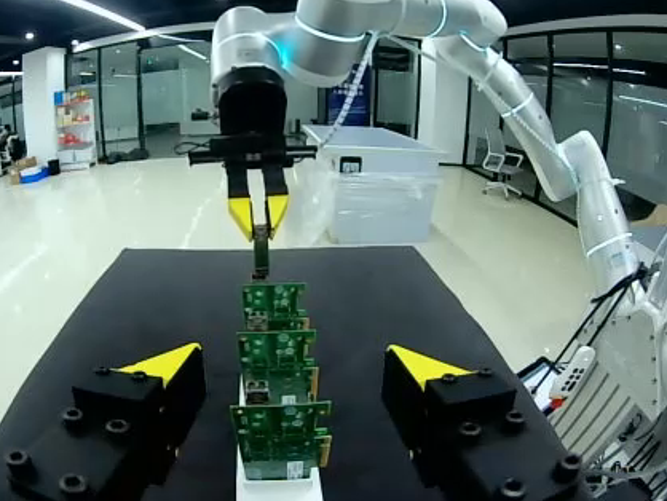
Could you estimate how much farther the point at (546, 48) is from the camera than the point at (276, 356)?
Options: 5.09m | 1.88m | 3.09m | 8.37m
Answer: 3.09m
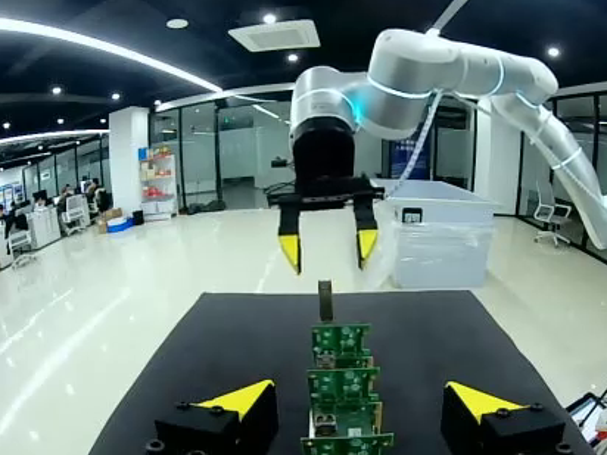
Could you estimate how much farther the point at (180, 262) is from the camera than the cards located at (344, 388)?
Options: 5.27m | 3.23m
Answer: 3.23m
